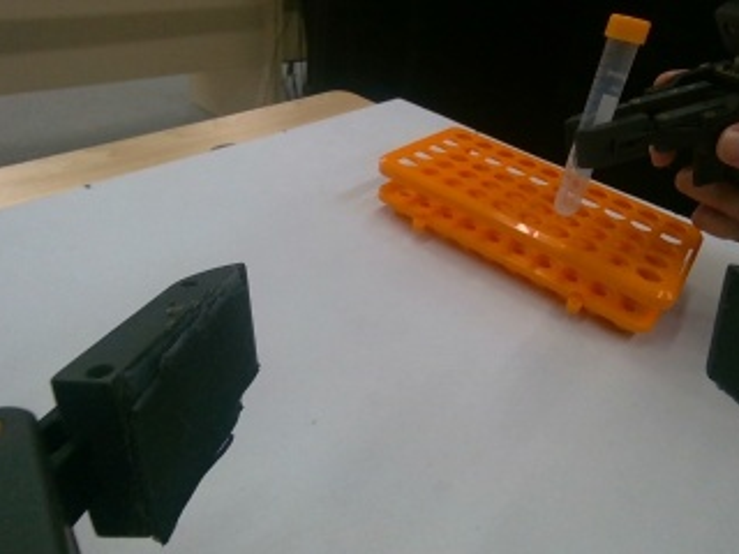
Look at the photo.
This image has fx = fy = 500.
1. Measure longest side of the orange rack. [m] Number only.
0.239
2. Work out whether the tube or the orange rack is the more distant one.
orange rack
